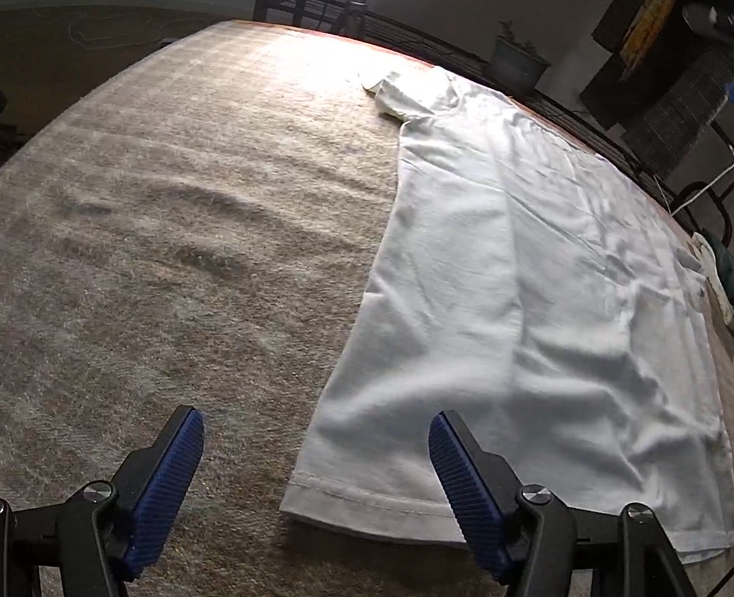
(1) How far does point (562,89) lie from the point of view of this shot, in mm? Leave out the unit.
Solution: 1233
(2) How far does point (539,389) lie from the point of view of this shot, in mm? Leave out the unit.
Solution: 190
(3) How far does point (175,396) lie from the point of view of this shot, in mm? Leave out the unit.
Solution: 146
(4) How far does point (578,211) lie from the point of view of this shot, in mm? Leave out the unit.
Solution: 338
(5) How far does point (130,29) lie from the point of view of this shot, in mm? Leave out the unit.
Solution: 946
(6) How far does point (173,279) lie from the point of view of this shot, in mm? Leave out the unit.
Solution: 178
